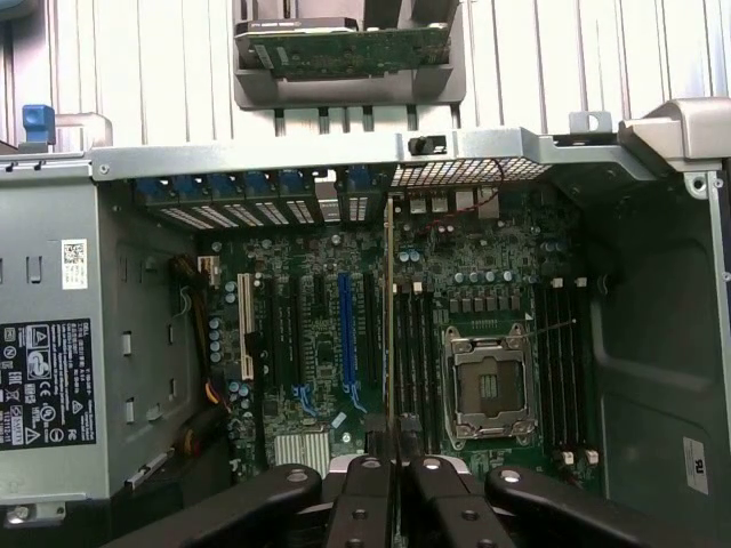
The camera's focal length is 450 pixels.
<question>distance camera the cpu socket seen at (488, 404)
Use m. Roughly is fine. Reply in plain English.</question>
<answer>Seen from the camera, the cpu socket seen at (488, 404) lies at a depth of 0.37 metres.</answer>
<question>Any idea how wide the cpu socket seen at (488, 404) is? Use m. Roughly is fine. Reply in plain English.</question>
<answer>The cpu socket seen at (488, 404) is approximately 0.07 metres in width.</answer>
